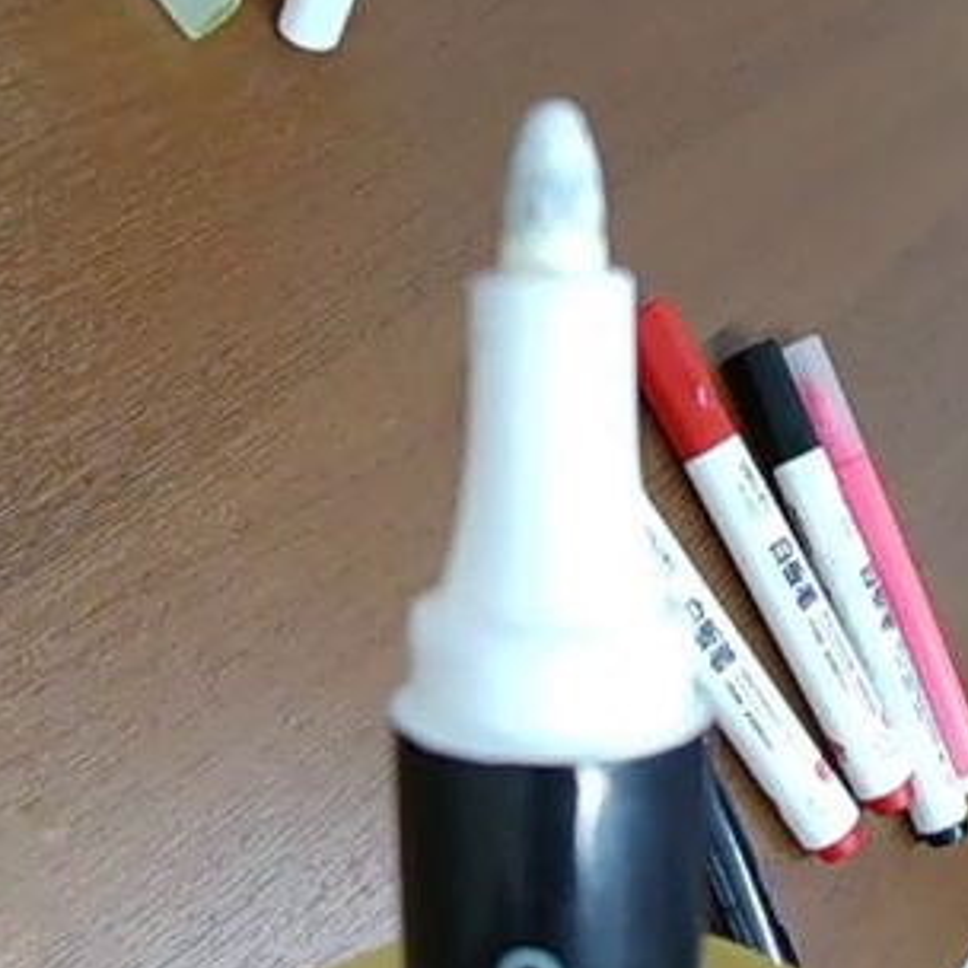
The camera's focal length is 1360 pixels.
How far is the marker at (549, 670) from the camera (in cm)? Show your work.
Actual span ≈ 1.2 cm
Endpoints: (412, 670), (689, 670)
Apparent span = 689 - 412 = 277 px
Depth = focal length × actual span / apparent span = 1360 × 1.2 / 277 = 5.9 cm
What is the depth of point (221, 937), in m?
0.226
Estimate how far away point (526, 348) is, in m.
0.063
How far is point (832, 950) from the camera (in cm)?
30.3
